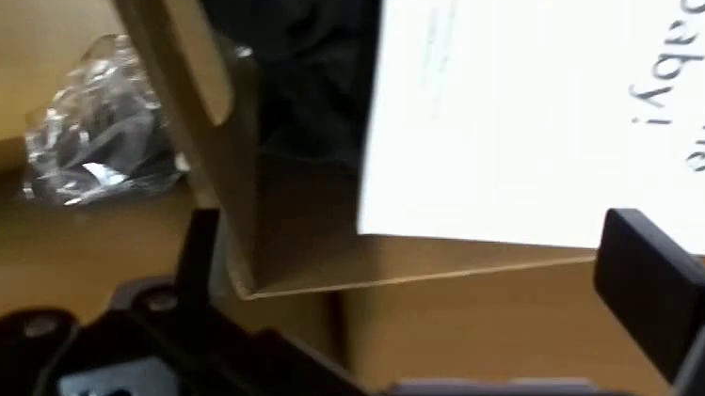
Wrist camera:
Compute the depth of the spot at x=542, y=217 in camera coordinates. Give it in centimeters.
Roughly 39 cm.
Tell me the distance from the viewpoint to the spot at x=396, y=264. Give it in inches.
About 18 in.
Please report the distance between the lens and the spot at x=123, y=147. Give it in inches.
23 in or so.
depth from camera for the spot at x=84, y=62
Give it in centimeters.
Depth: 57 cm.
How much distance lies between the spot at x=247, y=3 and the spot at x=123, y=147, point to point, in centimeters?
Around 24 cm, point to point.
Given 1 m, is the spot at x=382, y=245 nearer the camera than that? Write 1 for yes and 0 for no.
1
